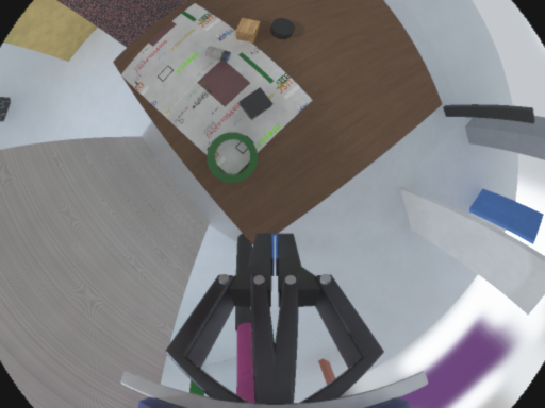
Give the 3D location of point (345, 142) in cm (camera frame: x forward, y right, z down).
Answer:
(43.2, 17.5, -14.7)

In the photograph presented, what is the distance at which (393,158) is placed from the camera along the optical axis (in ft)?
3.77

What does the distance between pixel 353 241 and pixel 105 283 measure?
4.554ft

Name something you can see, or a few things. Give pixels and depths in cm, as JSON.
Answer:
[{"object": "block", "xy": [256, 103], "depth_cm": 34.6}, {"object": "battery", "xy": [217, 53], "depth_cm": 30.9}, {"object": "cap", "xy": [282, 29], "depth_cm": 30.8}, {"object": "cube", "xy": [247, 30], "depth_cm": 28.7}]

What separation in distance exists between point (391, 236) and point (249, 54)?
1537 millimetres

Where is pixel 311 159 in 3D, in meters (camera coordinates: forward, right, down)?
(0.434, 0.089, -0.101)

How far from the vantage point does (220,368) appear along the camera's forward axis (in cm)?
152.4

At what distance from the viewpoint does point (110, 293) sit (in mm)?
301

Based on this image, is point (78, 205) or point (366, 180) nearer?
point (78, 205)

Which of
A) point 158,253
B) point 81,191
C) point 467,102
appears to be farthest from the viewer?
point 467,102

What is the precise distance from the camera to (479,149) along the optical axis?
1.27 meters

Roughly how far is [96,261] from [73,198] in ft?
0.62

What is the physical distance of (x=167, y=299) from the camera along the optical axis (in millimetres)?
461

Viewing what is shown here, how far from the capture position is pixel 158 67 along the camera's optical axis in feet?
1.03

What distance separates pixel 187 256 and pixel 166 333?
0.35 meters

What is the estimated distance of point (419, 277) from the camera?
1.63 meters

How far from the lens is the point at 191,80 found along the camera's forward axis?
0.34 metres

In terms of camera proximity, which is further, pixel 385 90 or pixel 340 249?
pixel 340 249
